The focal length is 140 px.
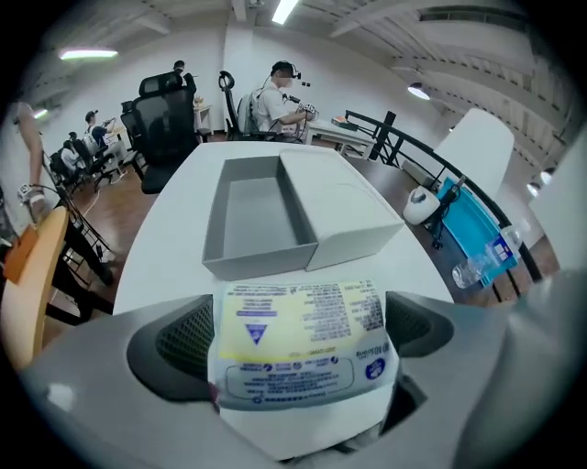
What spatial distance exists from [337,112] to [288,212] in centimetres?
363.2

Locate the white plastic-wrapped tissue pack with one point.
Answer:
(302, 366)

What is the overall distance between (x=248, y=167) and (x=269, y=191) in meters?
0.08

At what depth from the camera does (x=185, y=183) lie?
272 mm

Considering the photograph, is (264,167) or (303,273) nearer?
(303,273)

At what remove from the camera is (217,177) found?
0.30m

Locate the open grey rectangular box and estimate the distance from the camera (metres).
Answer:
(257,215), 0.240 metres

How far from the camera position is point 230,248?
0.637 feet

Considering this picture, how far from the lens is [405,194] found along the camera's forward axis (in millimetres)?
446

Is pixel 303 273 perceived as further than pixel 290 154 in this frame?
No

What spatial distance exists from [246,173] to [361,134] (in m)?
1.52

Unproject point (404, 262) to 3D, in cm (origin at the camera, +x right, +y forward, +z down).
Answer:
(22.1, 23.5, 6.0)

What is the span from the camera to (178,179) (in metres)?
0.28

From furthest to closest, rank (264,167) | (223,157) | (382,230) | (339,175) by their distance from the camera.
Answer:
(223,157) → (264,167) → (339,175) → (382,230)

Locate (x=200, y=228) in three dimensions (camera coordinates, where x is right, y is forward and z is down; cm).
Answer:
(-16.3, 21.0, -0.7)

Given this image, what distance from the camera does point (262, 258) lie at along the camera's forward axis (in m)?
0.14

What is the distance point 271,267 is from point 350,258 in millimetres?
127

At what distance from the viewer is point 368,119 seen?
62.54 inches

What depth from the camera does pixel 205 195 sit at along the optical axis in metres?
0.26
